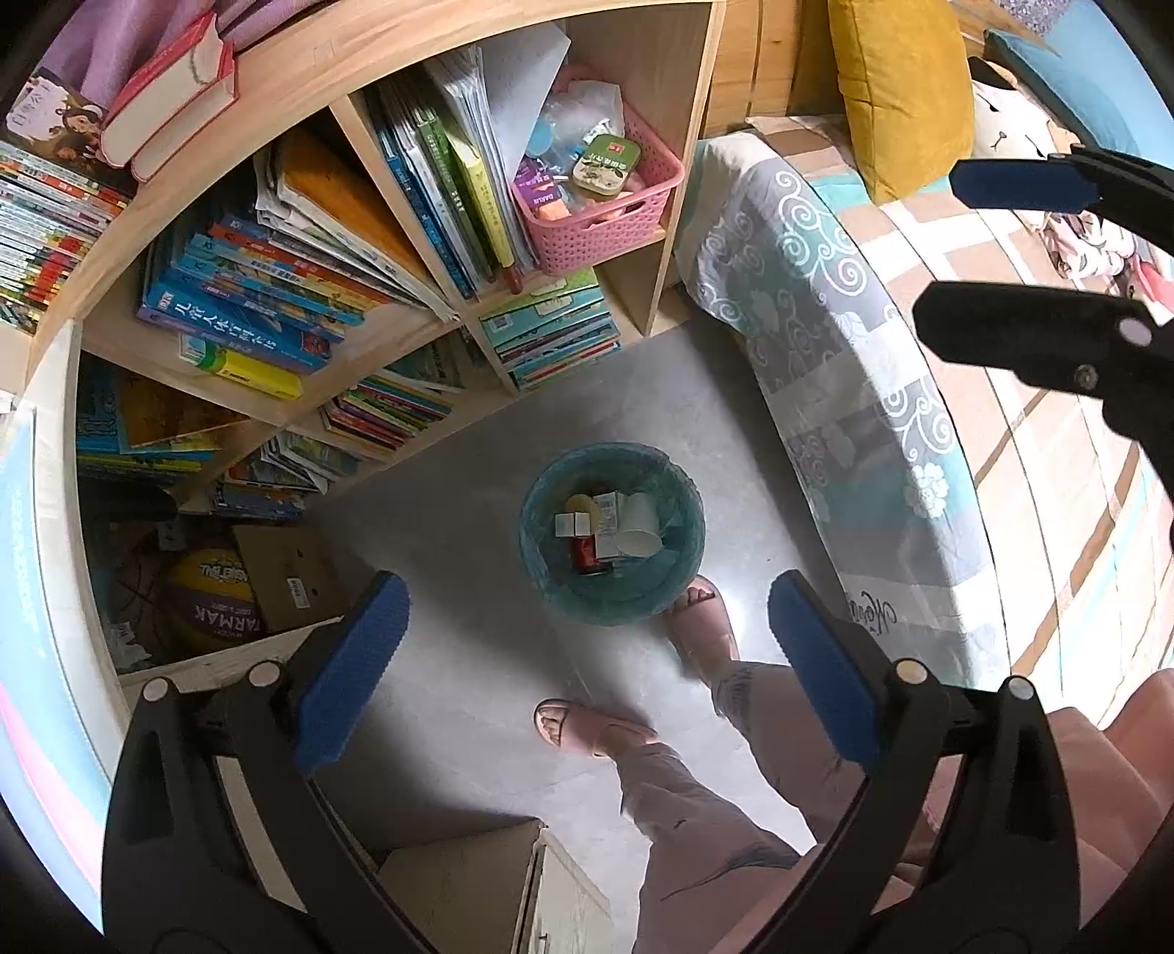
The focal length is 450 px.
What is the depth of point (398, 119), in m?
0.283
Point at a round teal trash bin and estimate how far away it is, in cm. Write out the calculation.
Pixel: (543, 577)
Opposite edges: (519, 540), (705, 527)
Size in the image = √((705 - 519)² + (540 - 527)²) = 186 px
Real size ≈ 24.7 cm
Distance = focal length × real size / size in the image = 450 × 24.7 / 186 = 59.8 cm
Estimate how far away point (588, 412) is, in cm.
89.9
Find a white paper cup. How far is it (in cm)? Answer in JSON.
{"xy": [640, 529], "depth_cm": 70.6}
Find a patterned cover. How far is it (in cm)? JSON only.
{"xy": [866, 382], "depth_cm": 45.6}
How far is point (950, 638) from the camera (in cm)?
42.3
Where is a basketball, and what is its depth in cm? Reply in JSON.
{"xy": [213, 599], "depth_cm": 48.4}
